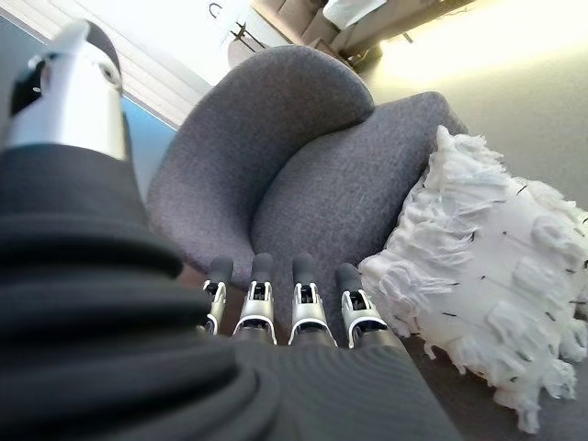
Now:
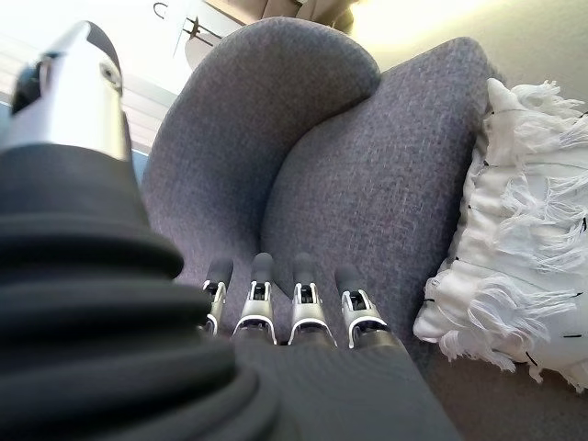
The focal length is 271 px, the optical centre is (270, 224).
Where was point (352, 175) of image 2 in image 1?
[332, 178]
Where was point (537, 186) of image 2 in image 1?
[449, 206]
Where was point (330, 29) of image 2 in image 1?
[340, 64]
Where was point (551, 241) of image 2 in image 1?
[446, 243]
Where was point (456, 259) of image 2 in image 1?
[384, 248]
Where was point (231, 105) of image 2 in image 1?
[254, 104]
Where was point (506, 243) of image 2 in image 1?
[416, 240]
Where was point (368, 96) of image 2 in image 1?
[361, 121]
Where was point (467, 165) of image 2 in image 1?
[412, 185]
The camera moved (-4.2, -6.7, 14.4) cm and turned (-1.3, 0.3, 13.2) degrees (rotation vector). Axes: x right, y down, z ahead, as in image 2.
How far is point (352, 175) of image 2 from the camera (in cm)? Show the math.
Same point in image 1: (332, 178)
Lens distortion: small
With the camera's turn undone = (332, 178) rotated by (1.3, -0.3, -13.2) degrees = (318, 159)
Disparity in x = 318 - 352 = -34 px
Pixels from centre = 318 - 270 = 48 px
Depth = (focal length · move right - pixels from centre · move ahead) / disparity = (271 · (-4.2) - 48 · 14.4) / (-34) = (-1138.2 - 691.2) / (-34) = -1829.4 / (-34) = 53.8 cm
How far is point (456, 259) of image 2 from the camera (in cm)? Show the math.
Same point in image 1: (384, 248)
Lens distortion: small
With the camera's turn undone = (384, 248) rotated by (1.3, -0.3, -13.2) degrees = (384, 215)
Disparity in x = 384 - 456 = -72 px
Pixels from centre = 384 - 270 = 114 px
Depth = (focal length · move right - pixels from centre · move ahead) / disparity = (271 · (-4.2) - 114 · 14.4) / (-72) = (-1138.2 - 1641.6) / (-72) = -2779.8 / (-72) = 38.6 cm
